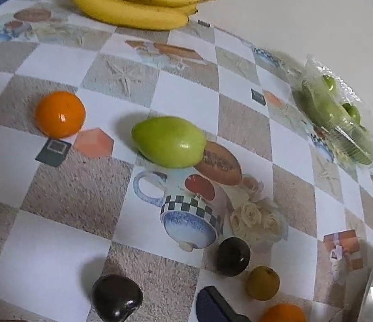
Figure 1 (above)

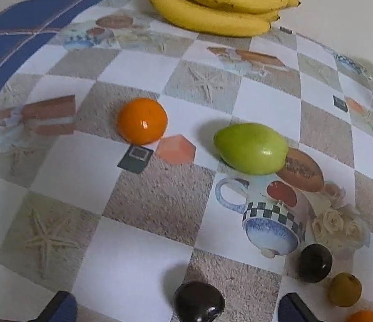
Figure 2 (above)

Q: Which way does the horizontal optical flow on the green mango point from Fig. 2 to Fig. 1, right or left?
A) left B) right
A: A
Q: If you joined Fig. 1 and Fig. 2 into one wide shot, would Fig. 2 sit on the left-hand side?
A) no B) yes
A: B
